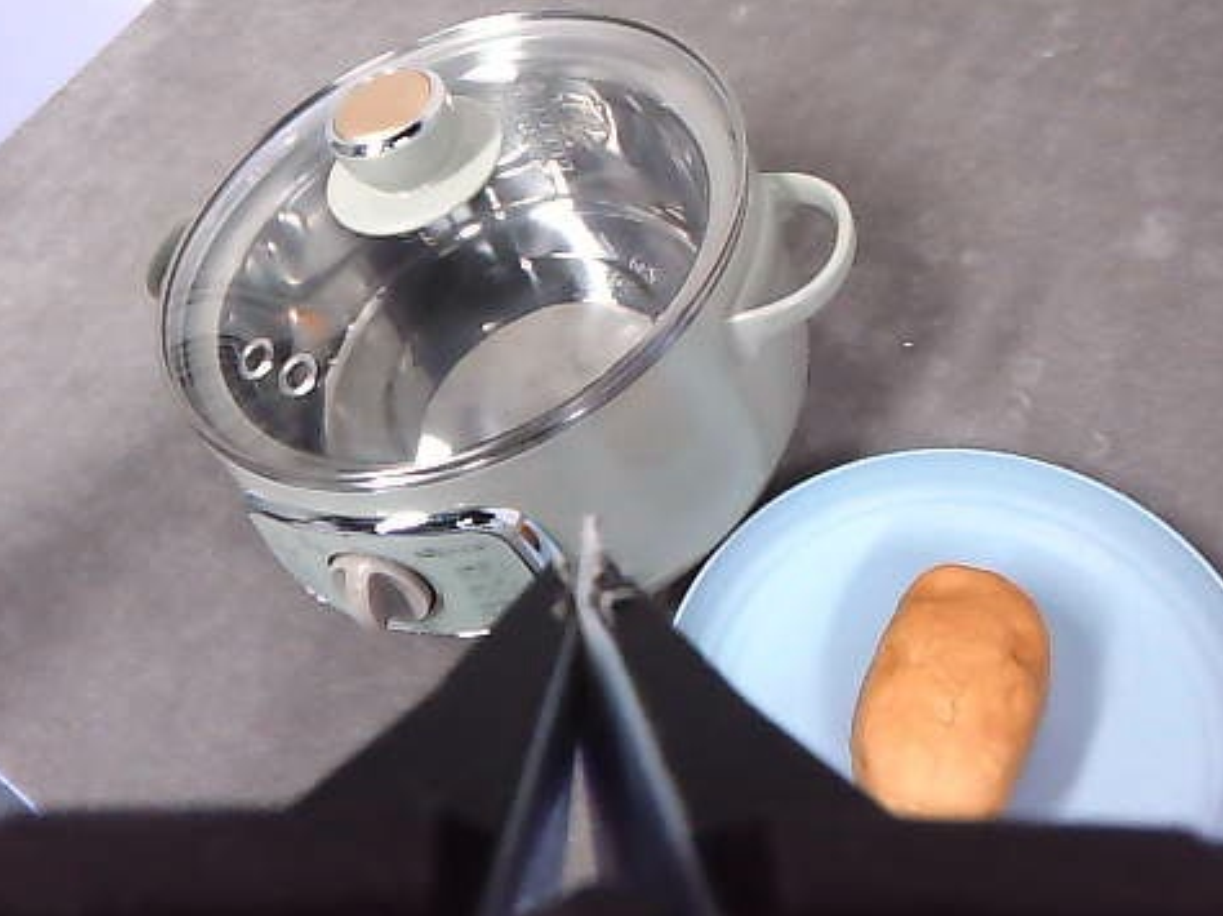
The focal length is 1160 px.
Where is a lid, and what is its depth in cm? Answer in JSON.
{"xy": [486, 225], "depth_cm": 54.8}
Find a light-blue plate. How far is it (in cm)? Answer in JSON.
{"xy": [1162, 734], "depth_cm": 38.3}
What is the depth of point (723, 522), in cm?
44.9
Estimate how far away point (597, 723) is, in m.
0.11
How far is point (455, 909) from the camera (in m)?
0.06
